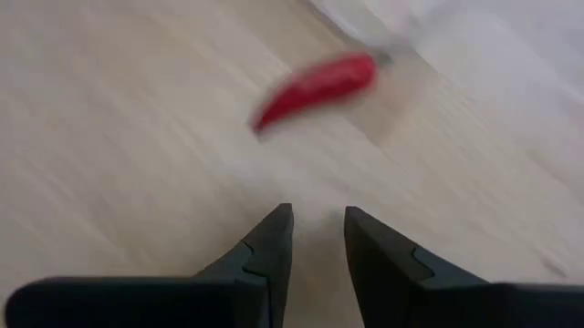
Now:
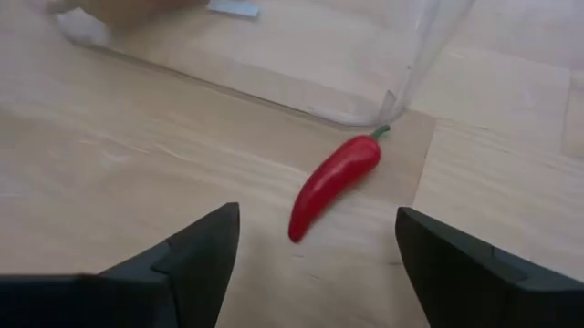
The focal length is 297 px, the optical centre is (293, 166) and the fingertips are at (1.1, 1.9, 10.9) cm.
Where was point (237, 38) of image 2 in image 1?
out of view
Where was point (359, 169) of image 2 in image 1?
[349, 88]
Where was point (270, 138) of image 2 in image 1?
[266, 18]
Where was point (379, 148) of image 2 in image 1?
[373, 74]
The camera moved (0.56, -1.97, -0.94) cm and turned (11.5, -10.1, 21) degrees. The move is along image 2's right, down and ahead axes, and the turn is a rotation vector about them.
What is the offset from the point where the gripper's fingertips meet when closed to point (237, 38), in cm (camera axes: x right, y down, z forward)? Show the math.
Match in image 1: out of view, so can't triangulate
Depth by eye ≈ 17.5 cm
Right of the camera = (x - centre x) · depth / focal length = (237 - 293) · 17.5 / 297 = -3.3 cm
Down from the camera = (y - centre y) · depth / focal length = (38 - 166) · 17.5 / 297 = -7.5 cm
From the fingertips = (right, down, depth) - fingertips = (-3.3, -7.5, 17.5) - (1.1, 1.9, 10.9) = (-4.4, -9.4, 6.6) cm
Between the fingers? no
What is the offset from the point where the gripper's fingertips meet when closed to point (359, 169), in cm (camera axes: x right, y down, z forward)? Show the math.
Match in image 1: (349, 88)
Lens distortion: small
Without the rotation = (349, 88) rotated by (-11.5, 10.1, -21) degrees = (380, 122)
Disparity in y = 122 - 169 = -47 px
Pixels from centre = 122 - 166 = -44 px
Depth = (focal length · move down - pixels from centre · move ahead) / disparity = (297 · (-1.97) - (-44) · (-0.94)) / (-47) = (-585.09 - 41.36) / (-47) = -626.45 / (-47) = 13.3 cm
Right of the camera = (x - centre x) · depth / focal length = (359 - 293) · 13.3 / 297 = 3.0 cm
Down from the camera = (y - centre y) · depth / focal length = (169 - 166) · 13.3 / 297 = 0.1 cm
From the fingertips = (right, down, depth) - fingertips = (3.0, 0.1, 13.3) - (1.1, 1.9, 10.9) = (1.9, -1.8, 2.4) cm
Between the fingers? no
